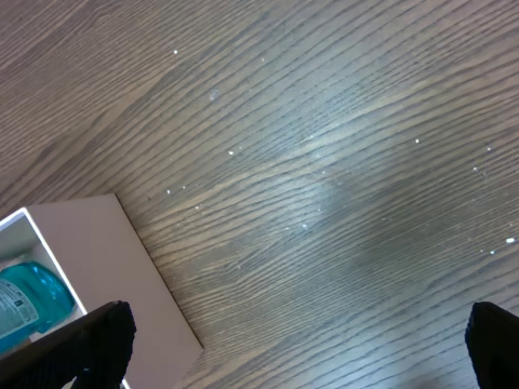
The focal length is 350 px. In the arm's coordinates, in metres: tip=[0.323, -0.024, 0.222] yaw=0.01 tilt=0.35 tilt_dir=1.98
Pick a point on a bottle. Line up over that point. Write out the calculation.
Bottle: at (15, 304)
Where the gripper would land: (331, 205)
Error right in the image ~ -0.292 m
Error up in the image ~ -0.096 m
Image right, in the arm's axes = (cos(yaw), sin(yaw)) = (cos(0.01), sin(0.01)) = (1.000, 0.010)
Image up, in the arm's axes = (-sin(yaw), cos(yaw)) = (-0.010, 1.000)
Move = error right * image right + error up * image up = -0.292 * (1.000, 0.010) + (-0.096) * (-0.010, 1.000) = (-0.291, -0.099) m
Goal = tip + move = (0.323, -0.024) + (-0.291, -0.099) = (0.032, -0.123) m
Distance to move = sqrt((-0.291)**2 + (-0.099)**2) = 0.307 m
Lined up before the move (within 0.02 m)? 0.307 >= 0.02, so no
